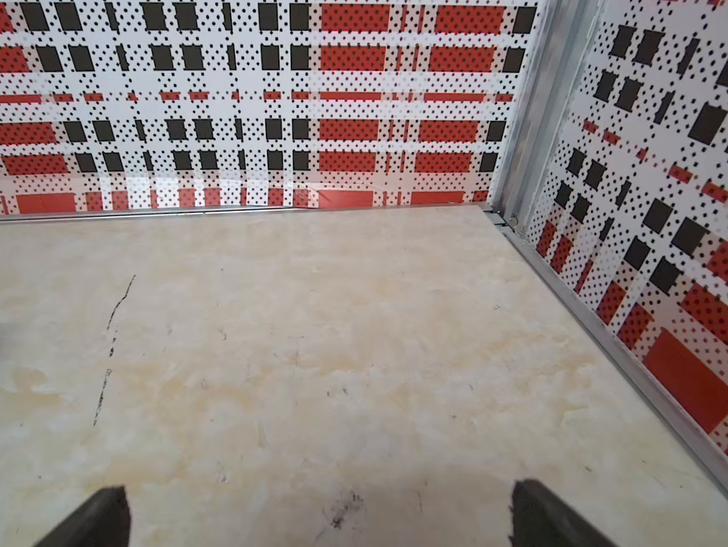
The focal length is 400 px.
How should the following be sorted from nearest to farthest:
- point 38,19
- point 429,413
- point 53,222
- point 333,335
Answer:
1. point 429,413
2. point 333,335
3. point 38,19
4. point 53,222

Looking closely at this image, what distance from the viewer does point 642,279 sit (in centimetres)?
38.6

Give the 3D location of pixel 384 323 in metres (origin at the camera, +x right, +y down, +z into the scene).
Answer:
(0.014, 0.038, 0.329)

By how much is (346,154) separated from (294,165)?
63mm

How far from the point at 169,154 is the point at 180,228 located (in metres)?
0.09

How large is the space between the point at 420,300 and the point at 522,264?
12.5 cm

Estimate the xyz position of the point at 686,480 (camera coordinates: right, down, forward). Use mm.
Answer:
(181, 111, 249)

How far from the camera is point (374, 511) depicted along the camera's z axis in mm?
209

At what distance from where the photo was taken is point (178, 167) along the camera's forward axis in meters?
0.45

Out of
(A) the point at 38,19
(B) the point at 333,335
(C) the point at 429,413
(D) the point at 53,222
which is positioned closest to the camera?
(C) the point at 429,413

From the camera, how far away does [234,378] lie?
0.872 feet

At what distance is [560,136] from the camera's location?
480 millimetres

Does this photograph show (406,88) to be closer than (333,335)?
No

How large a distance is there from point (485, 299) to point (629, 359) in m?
0.14

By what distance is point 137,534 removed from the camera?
0.18 metres

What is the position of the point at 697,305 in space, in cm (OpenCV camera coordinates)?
(25.1, 2.4, 34.3)

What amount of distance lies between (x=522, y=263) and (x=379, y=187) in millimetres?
185

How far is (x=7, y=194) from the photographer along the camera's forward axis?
0.42 metres

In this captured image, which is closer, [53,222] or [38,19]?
[38,19]

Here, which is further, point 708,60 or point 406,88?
point 406,88

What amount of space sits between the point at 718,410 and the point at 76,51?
0.62 metres

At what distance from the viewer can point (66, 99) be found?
38.6cm

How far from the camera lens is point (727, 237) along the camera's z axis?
321mm
